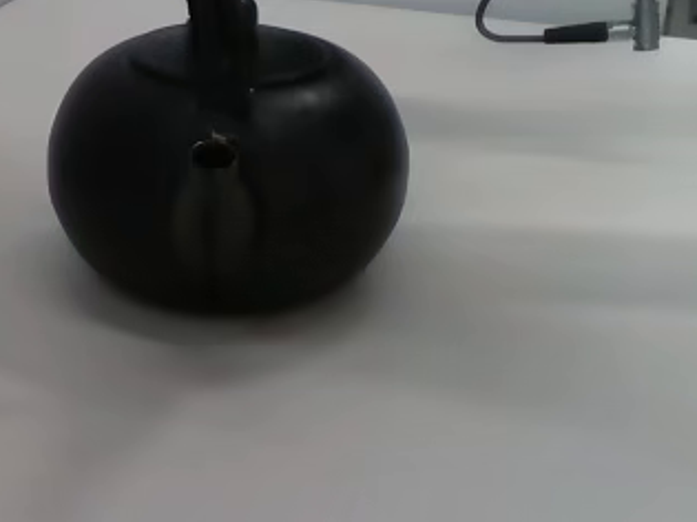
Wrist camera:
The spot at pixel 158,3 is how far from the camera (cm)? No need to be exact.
86 centimeters or so.
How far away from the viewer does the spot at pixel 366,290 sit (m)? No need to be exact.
Around 0.51 meters.
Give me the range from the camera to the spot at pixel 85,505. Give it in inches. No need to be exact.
I'd say 15 inches.
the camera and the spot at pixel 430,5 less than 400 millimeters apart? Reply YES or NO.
NO
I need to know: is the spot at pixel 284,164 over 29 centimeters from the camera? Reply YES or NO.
YES
